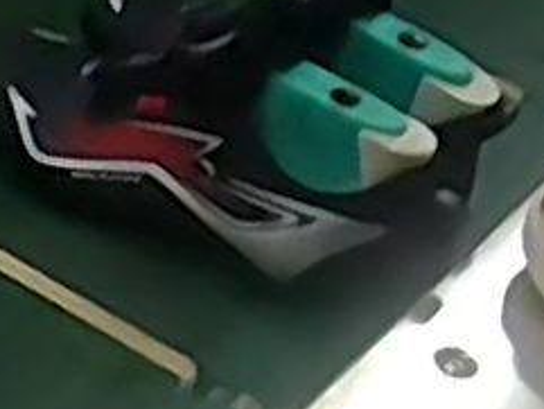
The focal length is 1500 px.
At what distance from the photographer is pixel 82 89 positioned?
2.339 feet

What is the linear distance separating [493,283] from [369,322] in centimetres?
6.0

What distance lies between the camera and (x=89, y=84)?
71.4 centimetres

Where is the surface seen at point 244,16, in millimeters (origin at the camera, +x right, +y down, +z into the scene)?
(-12, -83, 672)

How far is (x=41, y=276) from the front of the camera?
2.165ft

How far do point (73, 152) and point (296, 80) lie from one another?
11.3 cm

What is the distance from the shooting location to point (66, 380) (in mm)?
617

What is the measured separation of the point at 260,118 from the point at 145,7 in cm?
14.9

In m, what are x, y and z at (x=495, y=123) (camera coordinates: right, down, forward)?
(0.100, -0.036, 0.669)

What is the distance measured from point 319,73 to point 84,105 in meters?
0.121

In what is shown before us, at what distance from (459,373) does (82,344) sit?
0.518 feet

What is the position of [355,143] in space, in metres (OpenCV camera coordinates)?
(0.036, -0.026, 0.640)

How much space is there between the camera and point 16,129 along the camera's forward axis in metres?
0.705

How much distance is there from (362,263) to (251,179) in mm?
62

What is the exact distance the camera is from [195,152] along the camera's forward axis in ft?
2.202

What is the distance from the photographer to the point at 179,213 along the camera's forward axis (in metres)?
0.681

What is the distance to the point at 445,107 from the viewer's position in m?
0.681

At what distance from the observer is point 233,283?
2.265 ft
